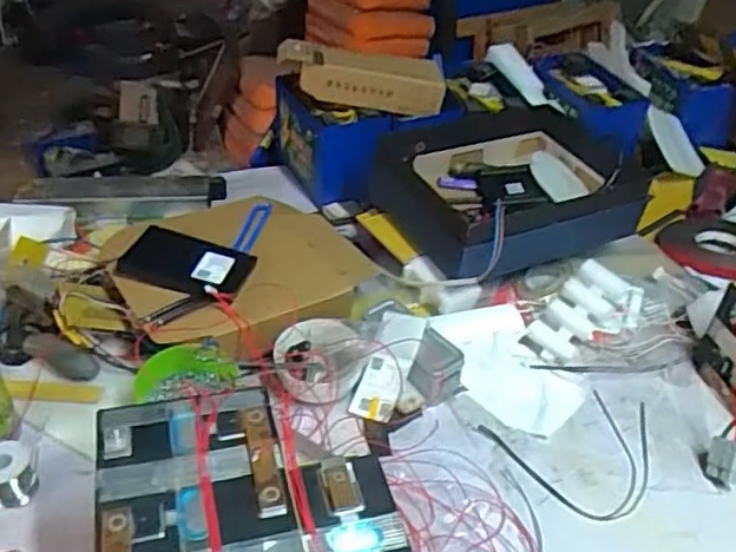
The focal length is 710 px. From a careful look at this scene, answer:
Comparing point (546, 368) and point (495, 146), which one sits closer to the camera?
point (546, 368)

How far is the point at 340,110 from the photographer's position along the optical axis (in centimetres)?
118.3

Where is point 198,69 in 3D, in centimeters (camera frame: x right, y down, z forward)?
(-64.2, -78.5, 270.3)

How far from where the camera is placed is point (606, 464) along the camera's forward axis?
852mm

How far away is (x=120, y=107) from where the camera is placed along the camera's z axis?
2720mm

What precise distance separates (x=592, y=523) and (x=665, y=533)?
0.251 feet

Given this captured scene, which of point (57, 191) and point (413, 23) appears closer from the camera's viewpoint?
point (57, 191)

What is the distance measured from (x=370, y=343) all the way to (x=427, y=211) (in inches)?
13.65

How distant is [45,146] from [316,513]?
221.8 centimetres

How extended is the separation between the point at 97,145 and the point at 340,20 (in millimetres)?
914

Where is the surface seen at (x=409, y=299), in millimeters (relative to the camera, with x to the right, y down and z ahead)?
(61, 34, 1047)

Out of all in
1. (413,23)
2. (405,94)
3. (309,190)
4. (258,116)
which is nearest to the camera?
(405,94)

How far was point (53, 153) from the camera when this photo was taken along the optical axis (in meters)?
2.434

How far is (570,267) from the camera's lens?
1068 mm

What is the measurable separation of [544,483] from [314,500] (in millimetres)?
375

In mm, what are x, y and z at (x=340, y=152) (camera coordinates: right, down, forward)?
(-46, -205, 1187)

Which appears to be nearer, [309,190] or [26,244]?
[26,244]

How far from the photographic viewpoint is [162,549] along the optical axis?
525 millimetres

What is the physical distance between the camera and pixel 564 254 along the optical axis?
1.072m

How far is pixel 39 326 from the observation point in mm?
968

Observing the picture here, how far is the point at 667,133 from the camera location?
129.8cm

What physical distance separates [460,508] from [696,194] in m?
0.811

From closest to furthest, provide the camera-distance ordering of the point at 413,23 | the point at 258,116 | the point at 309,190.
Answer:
the point at 309,190 < the point at 413,23 < the point at 258,116
